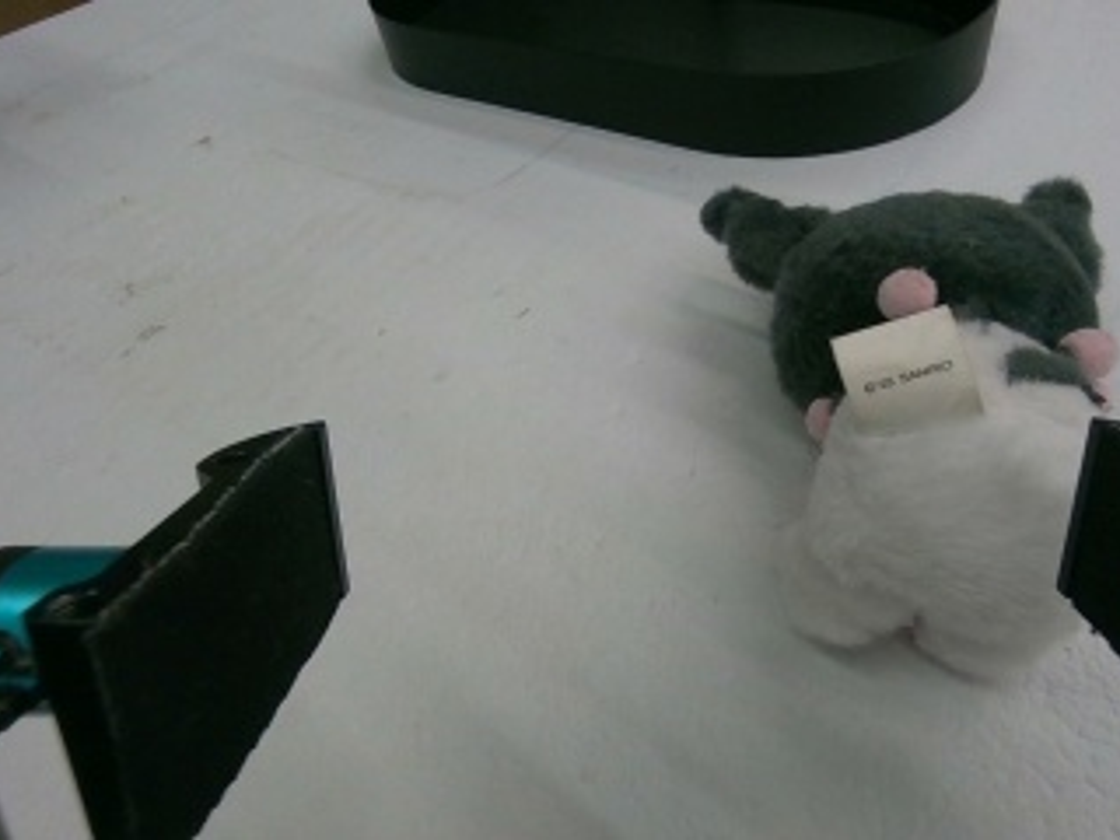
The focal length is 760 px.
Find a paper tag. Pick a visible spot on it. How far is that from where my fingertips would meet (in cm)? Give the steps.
Where the fingertips would meet: at (678, 477), depth ≈ 11.2 cm
Paper tag: at (901, 358), depth ≈ 11.1 cm
Forward = object depth − fingertip depth = 11.1 − 11.2 = -0.1 cm
Right of the fingertips ≈ 3.3 cm
Down from the fingertips ≈ -1.7 cm
Straight-line distance = √(forward² + right² + down²) = √((-0.1)² + 3.3² + (-1.7)²) = 3.7 cm
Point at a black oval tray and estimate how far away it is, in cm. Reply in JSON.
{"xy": [736, 78], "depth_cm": 25.5}
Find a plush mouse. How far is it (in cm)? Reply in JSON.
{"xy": [981, 253], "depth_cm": 14.0}
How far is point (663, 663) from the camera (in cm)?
14.8
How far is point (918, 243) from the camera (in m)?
0.141
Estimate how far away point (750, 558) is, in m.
0.162
